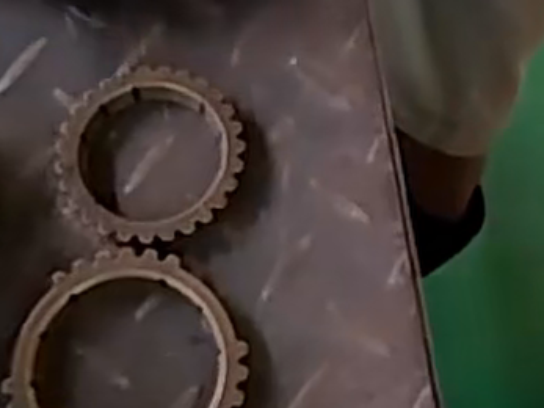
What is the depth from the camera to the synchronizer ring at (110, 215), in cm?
34.4
